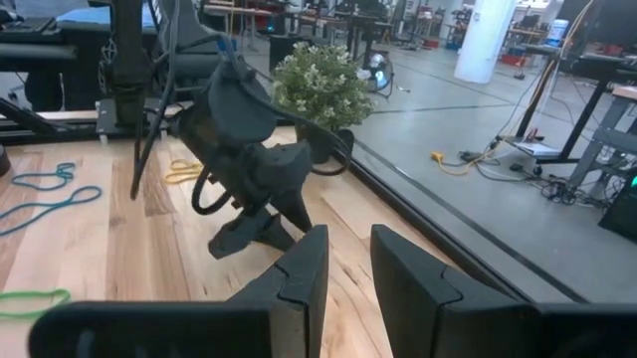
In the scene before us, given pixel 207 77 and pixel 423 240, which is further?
pixel 423 240

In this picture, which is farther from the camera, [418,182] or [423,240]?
[418,182]

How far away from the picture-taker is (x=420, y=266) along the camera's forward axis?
0.074m

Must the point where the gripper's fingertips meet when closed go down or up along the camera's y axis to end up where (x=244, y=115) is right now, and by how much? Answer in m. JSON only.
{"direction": "up", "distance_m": 0.079}

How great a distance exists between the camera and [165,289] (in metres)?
0.345

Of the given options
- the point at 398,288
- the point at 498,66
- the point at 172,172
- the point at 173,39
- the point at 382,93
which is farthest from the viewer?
the point at 498,66

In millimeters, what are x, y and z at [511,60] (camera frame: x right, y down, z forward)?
(2874, -1833, 4818)

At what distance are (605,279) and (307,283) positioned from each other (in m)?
2.367

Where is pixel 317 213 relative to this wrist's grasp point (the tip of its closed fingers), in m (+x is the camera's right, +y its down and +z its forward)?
(-0.015, 0.030, 0.391)

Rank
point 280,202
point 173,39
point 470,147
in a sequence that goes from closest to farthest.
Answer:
1. point 173,39
2. point 280,202
3. point 470,147

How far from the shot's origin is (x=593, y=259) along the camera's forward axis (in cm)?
191.7

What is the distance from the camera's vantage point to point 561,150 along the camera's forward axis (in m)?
2.922

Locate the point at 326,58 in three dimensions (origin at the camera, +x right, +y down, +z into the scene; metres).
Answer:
(0.012, -0.206, 0.535)

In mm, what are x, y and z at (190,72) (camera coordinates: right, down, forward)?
(-137, -116, 340)

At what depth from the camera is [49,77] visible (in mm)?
973

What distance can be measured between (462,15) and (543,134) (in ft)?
8.972

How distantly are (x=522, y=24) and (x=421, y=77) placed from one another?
4.923 ft

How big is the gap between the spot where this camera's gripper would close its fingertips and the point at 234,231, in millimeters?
262

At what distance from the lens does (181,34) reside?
0.341 meters

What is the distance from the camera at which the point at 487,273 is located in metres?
0.402

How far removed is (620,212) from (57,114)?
9.803 feet

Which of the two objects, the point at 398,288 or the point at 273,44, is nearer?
the point at 398,288

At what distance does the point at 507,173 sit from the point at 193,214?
3003 mm

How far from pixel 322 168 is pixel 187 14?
360 mm

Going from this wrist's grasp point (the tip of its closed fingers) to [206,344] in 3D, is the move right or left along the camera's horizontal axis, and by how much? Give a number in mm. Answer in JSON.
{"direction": "left", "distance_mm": 24}

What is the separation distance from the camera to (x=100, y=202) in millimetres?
462

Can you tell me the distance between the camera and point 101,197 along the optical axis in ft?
1.548
